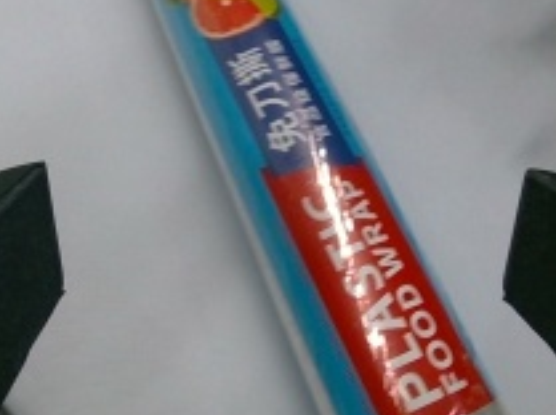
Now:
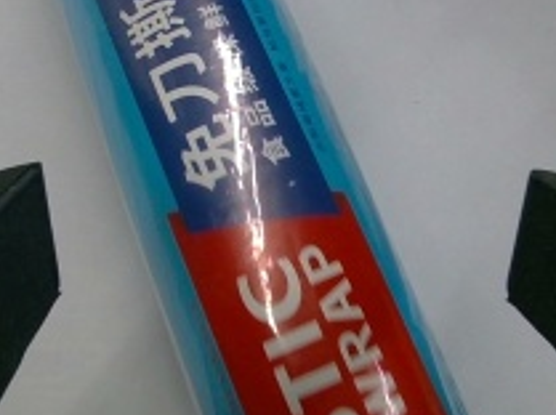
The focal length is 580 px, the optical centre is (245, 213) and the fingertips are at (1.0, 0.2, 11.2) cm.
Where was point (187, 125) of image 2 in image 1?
[270, 119]
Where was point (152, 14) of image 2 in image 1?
[248, 61]
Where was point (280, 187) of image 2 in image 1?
[326, 150]
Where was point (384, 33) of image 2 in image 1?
[385, 87]
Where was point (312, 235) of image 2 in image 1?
[345, 175]
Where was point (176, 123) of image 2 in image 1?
[264, 118]
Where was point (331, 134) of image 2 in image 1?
[354, 127]
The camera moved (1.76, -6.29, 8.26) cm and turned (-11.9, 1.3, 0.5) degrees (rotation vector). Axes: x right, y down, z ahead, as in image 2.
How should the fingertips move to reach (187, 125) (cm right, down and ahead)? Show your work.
Same point in image 1: (270, 119)
Lens distortion: small
With the camera's turn undone = (270, 119) rotated by (11.9, -1.3, -0.5) degrees = (256, -11)
Disparity in y = -11 - 125 = -136 px
Pixels from centre = -11 - 213 = -224 px
Depth = (focal length * move down - pixels from centre * move ahead) / disparity = (580 * (-6.29) - (-224) * 8.26) / (-136) = (-3648.2 - (-1850.24)) / (-136) = -1797.96 / (-136) = 13.2 cm
Right of the camera = (x - centre x) * depth / focal length = (187 - 245) * 13.2 / 580 = -1.3 cm
Down from the camera = (y - centre y) * depth / focal length = (125 - 213) * 13.2 / 580 = -2.0 cm
Offset = (right, down, depth) - fingertips = (-1.3, -2.0, 13.2) - (1.0, 0.2, 11.2) = (-2.3, -2.2, 2.0) cm
Is that point where the fingertips would close? no
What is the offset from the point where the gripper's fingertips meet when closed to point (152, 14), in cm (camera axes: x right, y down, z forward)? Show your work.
Same point in image 1: (248, 61)
Lens distortion: small
With the camera's turn undone = (248, 61) rotated by (11.9, -1.3, -0.5) degrees = (233, -77)
Disparity in y = -77 - 14 = -91 px
Pixels from centre = -77 - 213 = -290 px
Depth = (focal length * move down - pixels from centre * move ahead) / disparity = (580 * (-6.29) - (-290) * 8.26) / (-91) = (-3648.2 - (-2395.4)) / (-91) = -1252.8 / (-91) = 13.8 cm
Right of the camera = (x - centre x) * depth / focal length = (152 - 245) * 13.8 / 580 = -2.2 cm
Down from the camera = (y - centre y) * depth / focal length = (14 - 213) * 13.8 / 580 = -4.7 cm
Offset = (right, down, depth) - fingertips = (-2.2, -4.7, 13.8) - (1.0, 0.2, 11.2) = (-3.2, -4.9, 2.6) cm
Is that point where the fingertips would close? no
